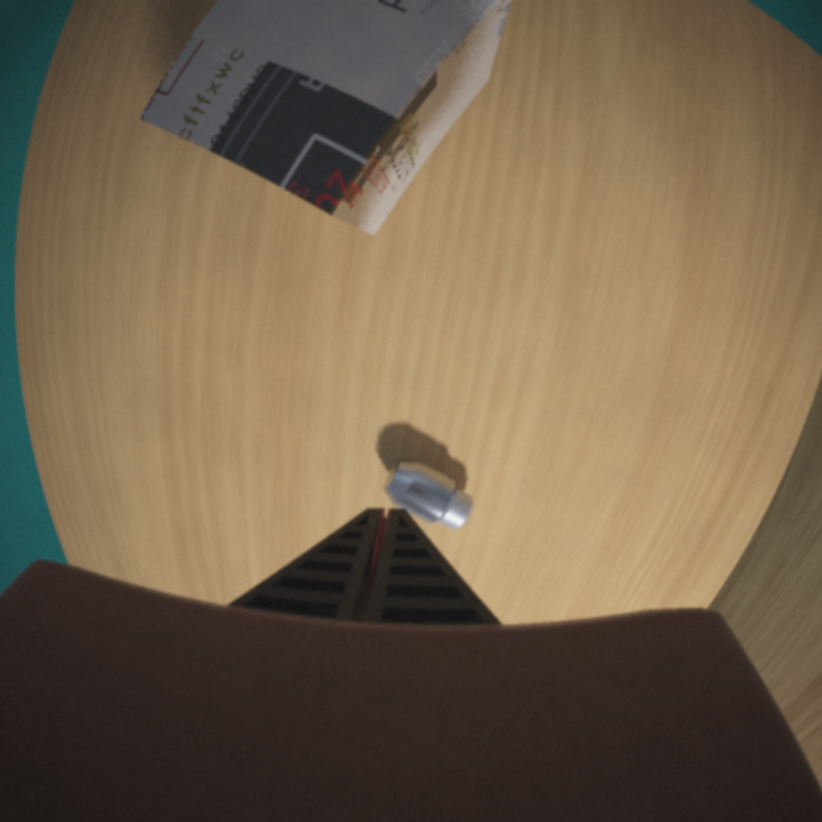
Up or down from the gripper's aim in the wrist cam: how far to the box at [329, 92]? Use centimetres. No need to be exact. up by 10
Up or down from the gripper's aim in the wrist cam: how far to pixel [522, 236]? Use centimetres. No need to be exact. up by 7
What's the horizontal offset of the plug at [428, 493] from the tool tip in this view? Use centimetres. No need to be exact. right by 1
The gripper needs to line up with pixel [527, 503]; what side-to-side move does that take? Use centimetres. No need to be exact. right by 6
Could you work out how far sideways the hand needs to shift to line up with pixel [137, 430]? Use centimetres. No need to be exact. left by 15
The gripper needs to line up with pixel [522, 236]; what side-to-side move does that take? Use centimetres. No need to be exact. right by 5
Where does the box at [329, 92] sit, left or right, with respect to the gripper? left
The plug at [428, 493]: still ahead of the fingertips after they advance 4 centimeters in the direction they face? Yes
